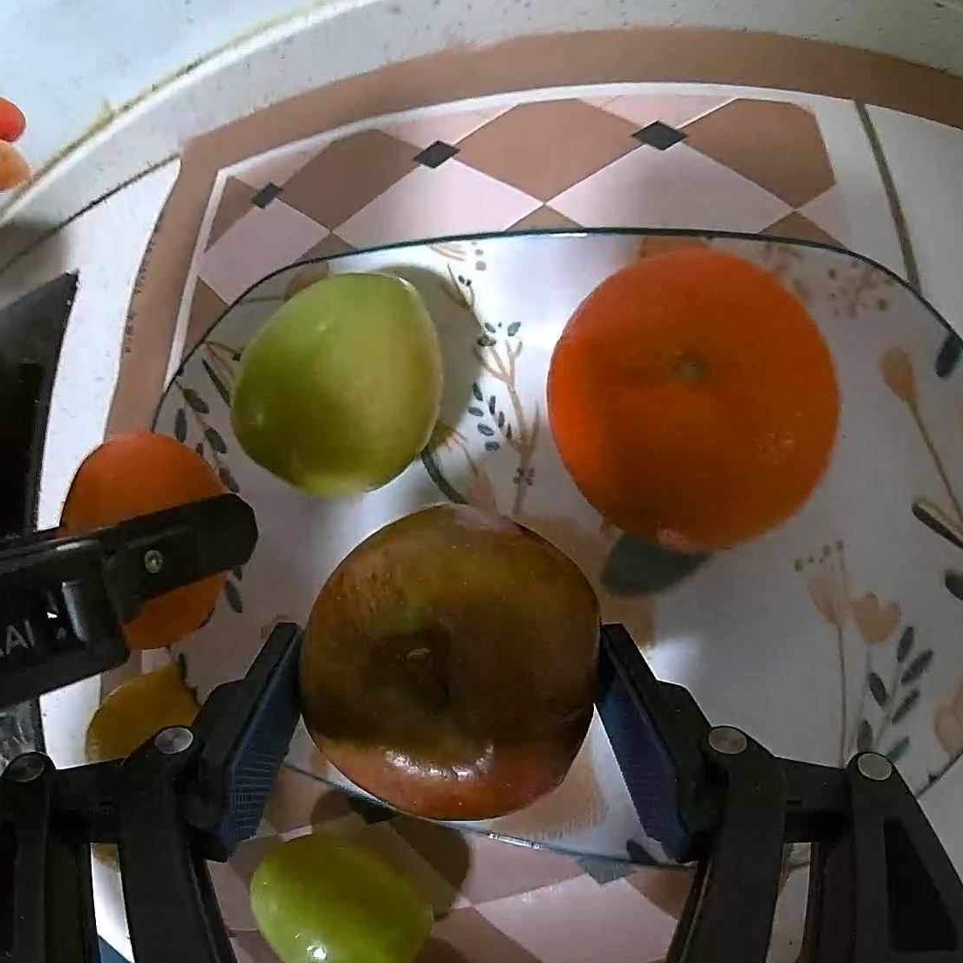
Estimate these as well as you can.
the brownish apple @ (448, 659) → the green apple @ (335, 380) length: 6.5 cm.
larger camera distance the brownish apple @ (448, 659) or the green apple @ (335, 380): The green apple.
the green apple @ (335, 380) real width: 5.7 cm.
